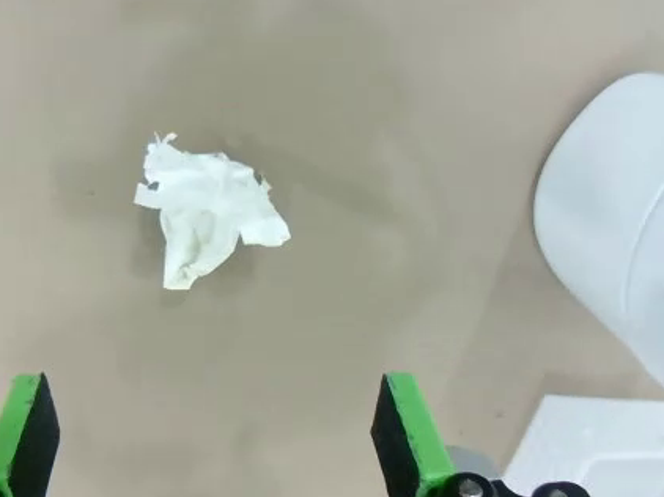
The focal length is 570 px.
Prompt: From the camera, how far is the spot at <623, 162>? Measure in cm. Answer in JSON.
Response: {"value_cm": 22.3}

Prompt: How far back from the lens is the spot at <645, 92>? Measure in cm. Answer in JSON.
Response: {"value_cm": 24.1}

Prompt: So how far away from us is the spot at <356, 142> in this picture? Measure in cm. Answer in JSON.
Response: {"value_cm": 26.6}

